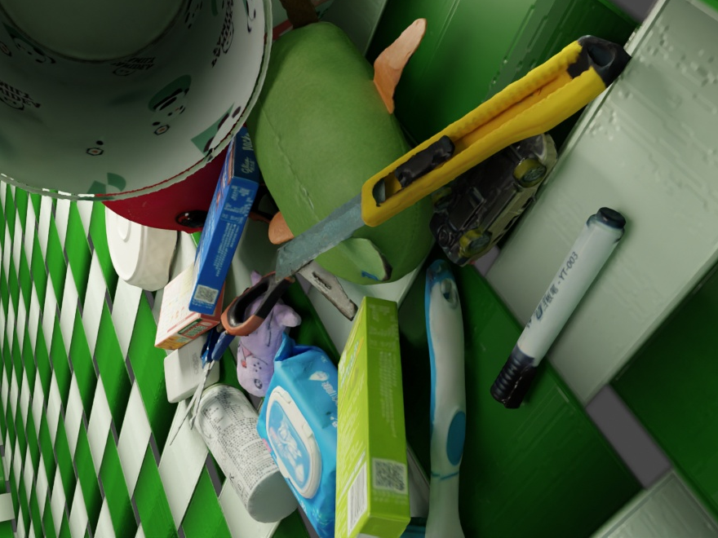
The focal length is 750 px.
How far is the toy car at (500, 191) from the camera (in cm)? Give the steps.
Edges: (435, 242), (557, 152)
Actual span across the line of sight ≈ 8.4 cm
Span in the image = √((557 - 435)² + (242 - 152)²) = 152 px
Distance = focal length × actual span / span in the image = 750 × 8.4 / 152 = 41.4 cm
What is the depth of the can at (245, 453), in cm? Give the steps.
Edges: (210, 386), (278, 522)
Actual span across the line of sight ≈ 14.3 cm
Span in the image = √((278 - 210)² + (522 - 386)²) = 152 px
Distance = focal length × actual span / span in the image = 750 × 14.3 / 152 = 70.6 cm
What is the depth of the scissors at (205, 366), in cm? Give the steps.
Edges: (230, 306), (167, 443)
Actual span across the line of sight ≈ 14.9 cm
Span in the image = √((230 - 167)² + (443 - 306)²) = 151 px
Distance = focal length × actual span / span in the image = 750 × 14.9 / 151 = 74.0 cm
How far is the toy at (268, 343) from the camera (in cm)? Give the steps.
Edges: (284, 303), (242, 388)
Actual span across the line of sight ≈ 8.6 cm
Span in the image = √((284 - 242)² + (388 - 303)²) = 95 px
Distance = focal length × actual span / span in the image = 750 × 8.6 / 95 = 67.9 cm
